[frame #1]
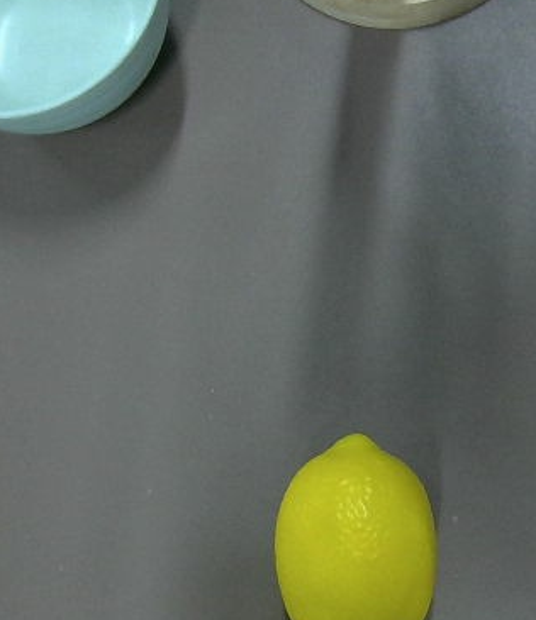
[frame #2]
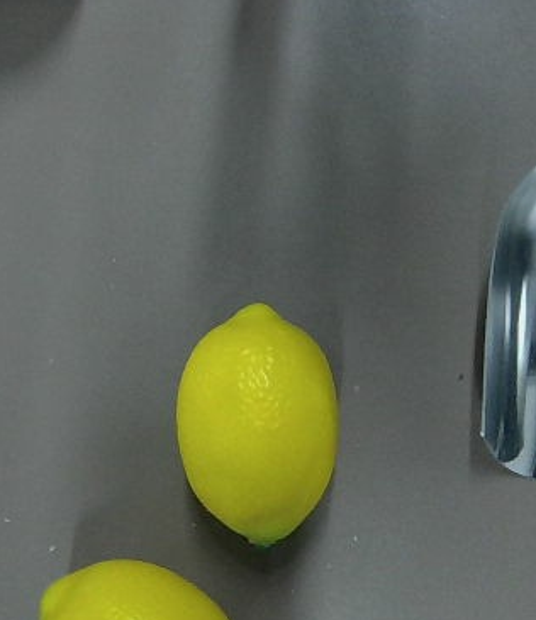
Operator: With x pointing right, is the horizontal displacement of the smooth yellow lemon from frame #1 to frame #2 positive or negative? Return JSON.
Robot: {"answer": "negative"}
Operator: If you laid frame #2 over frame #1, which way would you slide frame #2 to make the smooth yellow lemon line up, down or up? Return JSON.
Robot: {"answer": "down"}
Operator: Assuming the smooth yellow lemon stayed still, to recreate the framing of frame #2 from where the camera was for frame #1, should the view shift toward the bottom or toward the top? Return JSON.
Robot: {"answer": "toward the bottom"}
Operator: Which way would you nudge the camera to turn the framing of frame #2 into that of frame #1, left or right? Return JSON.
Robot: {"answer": "left"}
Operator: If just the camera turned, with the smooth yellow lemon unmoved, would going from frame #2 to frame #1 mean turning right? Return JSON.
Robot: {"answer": "no"}
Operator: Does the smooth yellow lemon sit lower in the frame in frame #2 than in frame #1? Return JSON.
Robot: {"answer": "no"}
